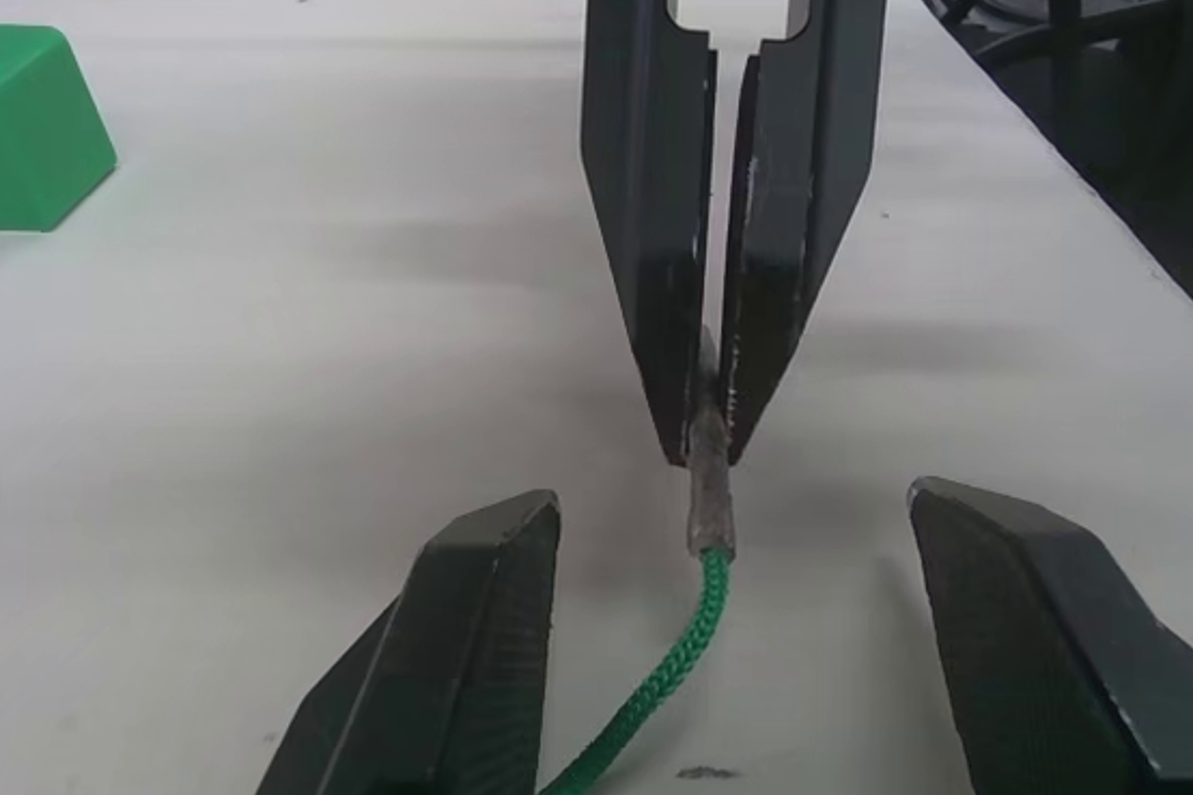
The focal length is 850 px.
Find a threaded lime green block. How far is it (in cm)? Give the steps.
Location: (41, 145)
Edge pixels: (44, 29), (44, 229)
Apparent size = 229 − 29 = 200 px
True size ≈ 3.7 cm
Depth = focal length × true size / apparent size = 850 × 3.7 / 200 = 15.7 cm
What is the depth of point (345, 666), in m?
0.07
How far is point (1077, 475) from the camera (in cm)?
12.3
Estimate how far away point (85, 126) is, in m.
0.17
